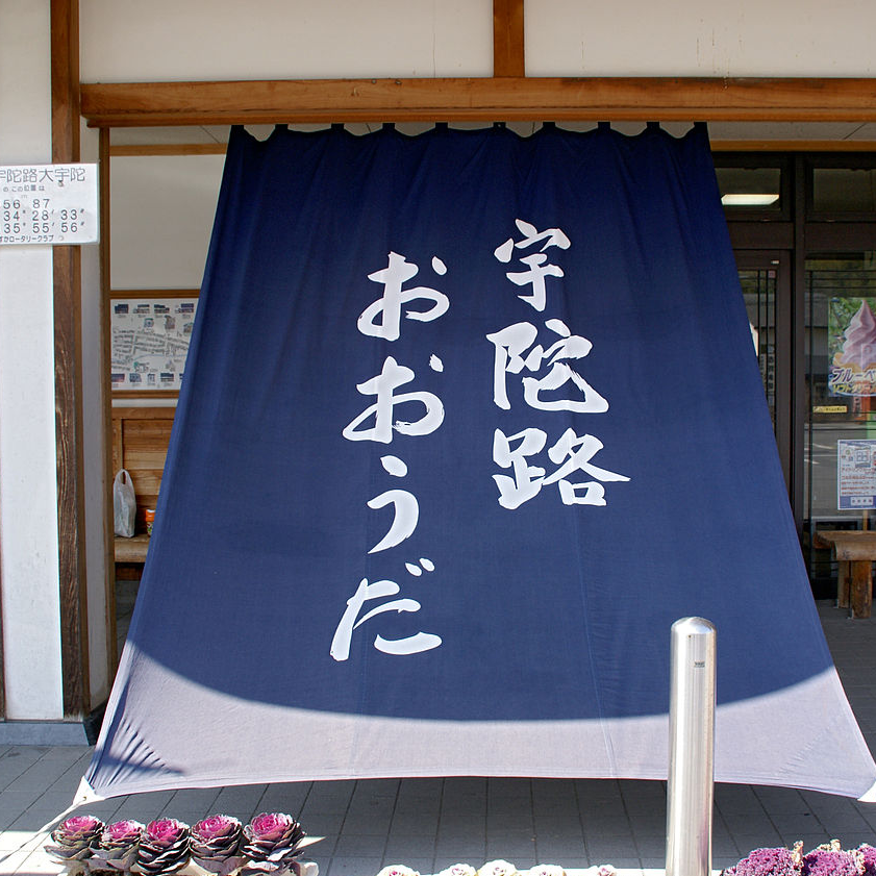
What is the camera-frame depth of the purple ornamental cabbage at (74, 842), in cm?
258.4
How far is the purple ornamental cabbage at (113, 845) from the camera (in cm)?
257.0
